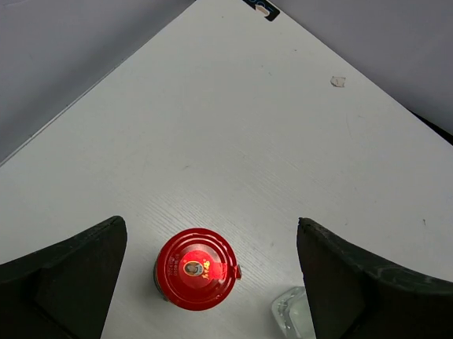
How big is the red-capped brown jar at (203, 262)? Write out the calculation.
True size ≈ 6.5 cm
Endpoints: (167, 298), (225, 241)
Apparent size = √((225 - 167)² + (298 - 241)²) = 81 px
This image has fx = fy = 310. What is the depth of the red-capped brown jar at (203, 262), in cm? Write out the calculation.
Depth = focal length · true size / apparent size = 310 · 6.5 / 81 = 24.9 cm
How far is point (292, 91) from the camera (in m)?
0.492
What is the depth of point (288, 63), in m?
0.507
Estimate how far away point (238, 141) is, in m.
0.444
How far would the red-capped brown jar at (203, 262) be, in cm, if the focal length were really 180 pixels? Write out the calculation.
Depth = focal length · true size / apparent size = 180 · 6.5 / 81 = 14.4 cm
